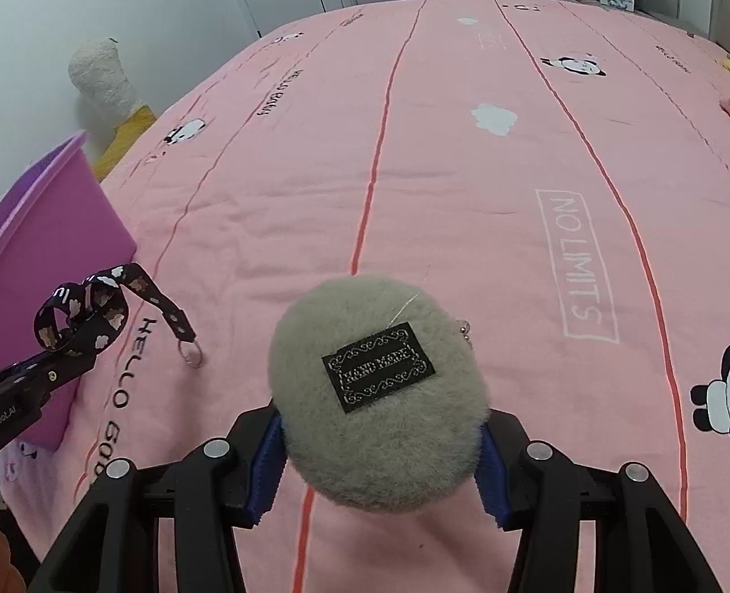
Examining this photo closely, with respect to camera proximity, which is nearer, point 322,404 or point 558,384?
point 322,404

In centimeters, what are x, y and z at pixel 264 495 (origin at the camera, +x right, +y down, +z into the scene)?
(-2.5, 4.8, 7.1)

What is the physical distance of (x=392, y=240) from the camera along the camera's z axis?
0.291 metres

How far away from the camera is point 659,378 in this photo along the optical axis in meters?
0.170

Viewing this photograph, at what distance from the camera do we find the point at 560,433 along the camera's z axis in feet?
0.573

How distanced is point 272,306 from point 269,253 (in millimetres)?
64

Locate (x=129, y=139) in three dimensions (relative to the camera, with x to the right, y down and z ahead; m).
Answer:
(-1.161, -0.775, 1.286)

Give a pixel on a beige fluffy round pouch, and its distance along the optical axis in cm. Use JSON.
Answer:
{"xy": [375, 397], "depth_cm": 8.3}

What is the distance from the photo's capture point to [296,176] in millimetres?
382

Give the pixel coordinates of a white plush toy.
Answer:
[104, 75]

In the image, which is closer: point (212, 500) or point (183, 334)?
point (212, 500)

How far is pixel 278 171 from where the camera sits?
15.65 inches

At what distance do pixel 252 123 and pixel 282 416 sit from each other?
0.551 metres

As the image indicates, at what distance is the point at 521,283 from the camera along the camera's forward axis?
9.42 inches

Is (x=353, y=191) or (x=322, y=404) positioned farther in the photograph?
(x=353, y=191)

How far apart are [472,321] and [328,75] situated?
0.566 m

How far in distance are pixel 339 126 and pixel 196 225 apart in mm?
226

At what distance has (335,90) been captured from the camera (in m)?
0.509

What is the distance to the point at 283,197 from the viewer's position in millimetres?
366
